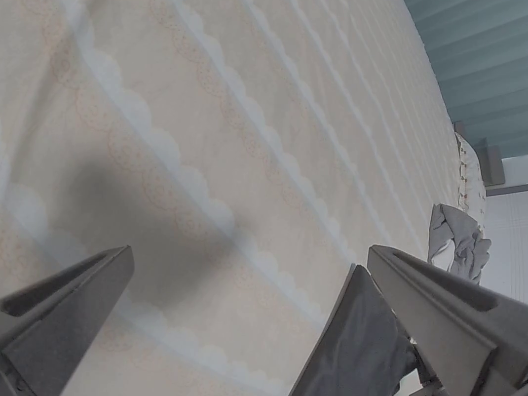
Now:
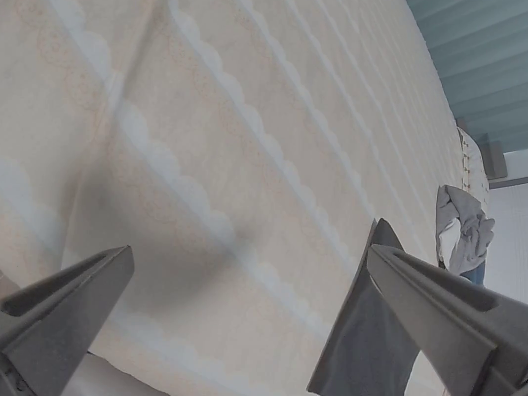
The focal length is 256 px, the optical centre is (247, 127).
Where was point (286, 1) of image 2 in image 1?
[253, 16]
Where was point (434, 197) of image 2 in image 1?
[428, 216]
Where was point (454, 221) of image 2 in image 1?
[448, 243]
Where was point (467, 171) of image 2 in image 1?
[464, 180]
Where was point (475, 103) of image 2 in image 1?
[474, 107]
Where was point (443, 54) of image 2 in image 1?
[442, 56]
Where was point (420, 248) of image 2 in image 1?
hidden
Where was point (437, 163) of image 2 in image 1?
[433, 178]
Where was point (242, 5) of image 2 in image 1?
[187, 29]
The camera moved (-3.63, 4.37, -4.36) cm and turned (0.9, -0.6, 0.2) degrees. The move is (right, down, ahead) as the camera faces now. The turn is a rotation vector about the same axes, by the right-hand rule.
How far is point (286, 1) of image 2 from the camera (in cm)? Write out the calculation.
In image 1: (253, 16)
Lens distortion: too large to triangulate
Estimated depth ≈ 26.9 cm
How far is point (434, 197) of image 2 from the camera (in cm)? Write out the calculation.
In image 1: (428, 216)
Lens distortion: too large to triangulate
Estimated depth ≈ 54.2 cm
